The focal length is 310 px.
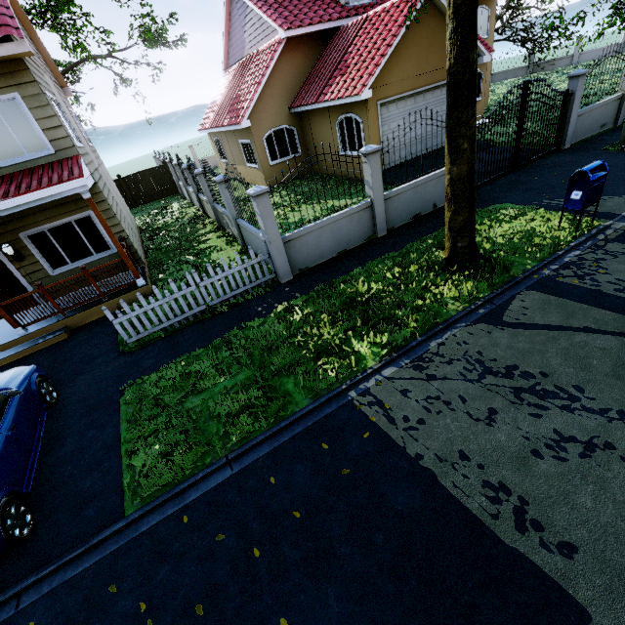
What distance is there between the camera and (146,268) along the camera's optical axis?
36.3 feet

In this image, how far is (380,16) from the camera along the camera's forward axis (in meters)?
12.9

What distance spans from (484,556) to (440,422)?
5.10 feet

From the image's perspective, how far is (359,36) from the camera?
44.0 feet

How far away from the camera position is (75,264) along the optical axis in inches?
390

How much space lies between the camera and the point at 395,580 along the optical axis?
3.16m

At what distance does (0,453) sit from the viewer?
4.53 metres

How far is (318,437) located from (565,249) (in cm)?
691

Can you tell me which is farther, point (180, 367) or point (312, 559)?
point (180, 367)

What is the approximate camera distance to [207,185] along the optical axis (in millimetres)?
12469

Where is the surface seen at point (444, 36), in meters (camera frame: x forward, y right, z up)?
(12.51, 5.30, 11.04)

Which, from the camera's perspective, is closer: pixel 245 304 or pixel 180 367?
pixel 180 367

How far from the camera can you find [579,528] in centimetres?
316

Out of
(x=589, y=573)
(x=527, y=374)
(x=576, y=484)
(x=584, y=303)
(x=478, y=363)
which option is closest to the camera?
(x=589, y=573)

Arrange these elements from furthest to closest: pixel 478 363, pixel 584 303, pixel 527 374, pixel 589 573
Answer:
pixel 584 303 > pixel 478 363 > pixel 527 374 > pixel 589 573

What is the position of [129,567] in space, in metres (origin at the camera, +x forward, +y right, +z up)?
(3.81, -2.24, -3.12)

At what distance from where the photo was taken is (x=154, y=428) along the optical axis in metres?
5.38

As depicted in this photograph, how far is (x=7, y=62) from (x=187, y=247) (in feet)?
21.1

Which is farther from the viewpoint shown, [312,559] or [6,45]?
[6,45]

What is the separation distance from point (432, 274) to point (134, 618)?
23.8 ft

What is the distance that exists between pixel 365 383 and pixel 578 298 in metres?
4.29

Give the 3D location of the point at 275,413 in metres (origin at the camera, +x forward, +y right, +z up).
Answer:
(5.19, -0.61, -1.68)

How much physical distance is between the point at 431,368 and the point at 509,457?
168 centimetres
